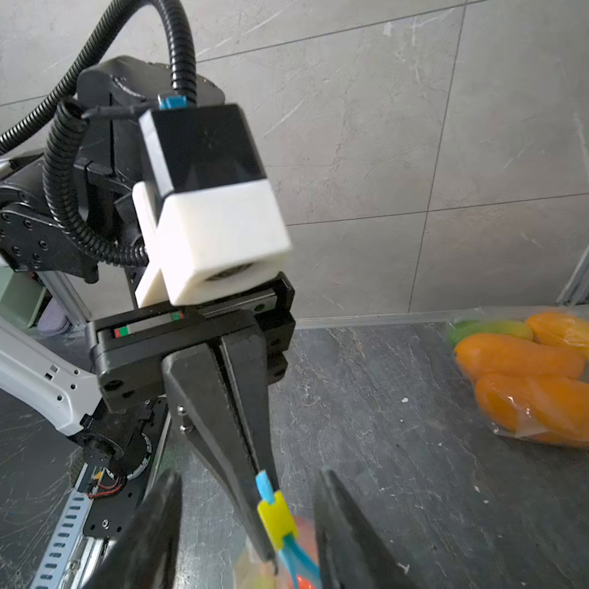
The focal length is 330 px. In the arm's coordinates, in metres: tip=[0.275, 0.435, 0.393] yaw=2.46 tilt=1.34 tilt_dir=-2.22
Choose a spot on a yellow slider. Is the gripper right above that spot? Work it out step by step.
Yellow slider: pixel (276, 515)
Spot straight below the gripper: (265, 524)
Gap right in the picture ≈ 0.005 m
Gap up in the picture ≈ 0.002 m
Picture right, in the arm's axes = (cos(yaw), sin(yaw)) = (cos(2.46), sin(2.46)) = (-0.777, 0.630)
Picture up, in the arm's axes = (-sin(yaw), cos(yaw)) = (-0.630, -0.777)
Move = gap right × picture right + gap up × picture up = 0.005 × (-0.777, 0.630) + 0.002 × (-0.630, -0.777) = (-0.005, 0.002) m
New position = tip + move = (0.275, 0.435) + (-0.005, 0.002) = (0.270, 0.437) m
Length of the move = √((-0.005)² + 0.002²) = 0.005 m
Lined up (within 0.02 m)? 0.005 < 0.02, so yes
